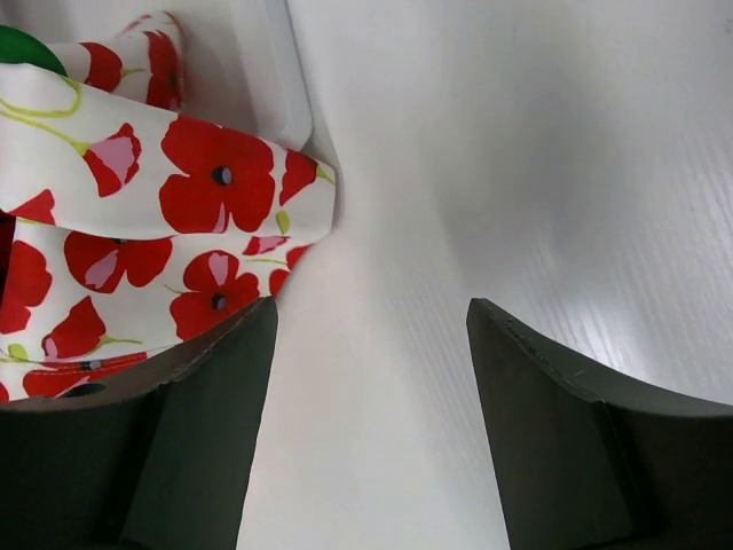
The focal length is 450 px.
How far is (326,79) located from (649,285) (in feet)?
0.683

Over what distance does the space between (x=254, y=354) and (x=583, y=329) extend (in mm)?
160

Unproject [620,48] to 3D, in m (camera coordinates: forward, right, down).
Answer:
(0.195, 0.111, -0.102)

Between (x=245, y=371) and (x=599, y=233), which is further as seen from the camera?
(x=599, y=233)

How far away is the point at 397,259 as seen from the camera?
10.45 inches

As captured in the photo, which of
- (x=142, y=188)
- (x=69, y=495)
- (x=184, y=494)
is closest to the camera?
(x=69, y=495)

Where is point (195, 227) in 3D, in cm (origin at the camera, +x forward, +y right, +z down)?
(20.9, -7.8, -2.5)

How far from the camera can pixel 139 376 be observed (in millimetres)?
88

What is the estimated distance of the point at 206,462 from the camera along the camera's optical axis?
0.100 metres

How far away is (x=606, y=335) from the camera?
0.213 m

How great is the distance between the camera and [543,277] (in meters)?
0.225

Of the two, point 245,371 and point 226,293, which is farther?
point 226,293

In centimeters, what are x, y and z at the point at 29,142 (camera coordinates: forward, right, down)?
(17.0, -12.6, -5.2)

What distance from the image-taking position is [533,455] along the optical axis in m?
0.096

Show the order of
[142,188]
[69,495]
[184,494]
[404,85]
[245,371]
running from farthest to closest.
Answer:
1. [404,85]
2. [142,188]
3. [245,371]
4. [184,494]
5. [69,495]

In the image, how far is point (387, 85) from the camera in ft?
0.838

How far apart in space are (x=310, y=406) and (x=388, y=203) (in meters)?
0.149

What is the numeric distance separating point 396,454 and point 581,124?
211mm

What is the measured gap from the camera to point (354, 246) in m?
0.280

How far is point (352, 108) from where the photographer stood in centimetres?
26.9

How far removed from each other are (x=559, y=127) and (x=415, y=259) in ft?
0.326

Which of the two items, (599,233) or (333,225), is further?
(333,225)

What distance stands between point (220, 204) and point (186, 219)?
1.7 centimetres
